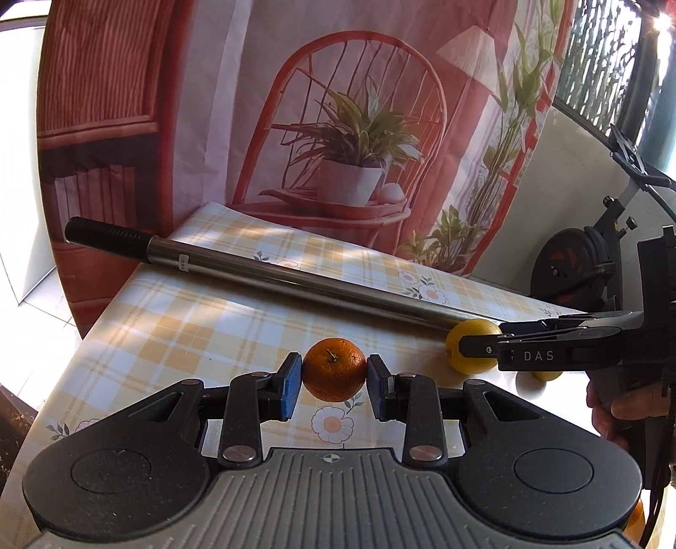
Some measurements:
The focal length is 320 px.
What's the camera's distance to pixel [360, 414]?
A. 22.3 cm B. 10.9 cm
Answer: A
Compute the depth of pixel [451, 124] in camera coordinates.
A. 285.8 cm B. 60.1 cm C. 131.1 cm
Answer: B
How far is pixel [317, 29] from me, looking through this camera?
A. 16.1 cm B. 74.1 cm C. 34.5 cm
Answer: C
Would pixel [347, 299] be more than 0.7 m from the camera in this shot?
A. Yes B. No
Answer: B
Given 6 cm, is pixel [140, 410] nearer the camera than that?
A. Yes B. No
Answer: B
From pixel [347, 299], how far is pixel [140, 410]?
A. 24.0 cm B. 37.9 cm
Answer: A
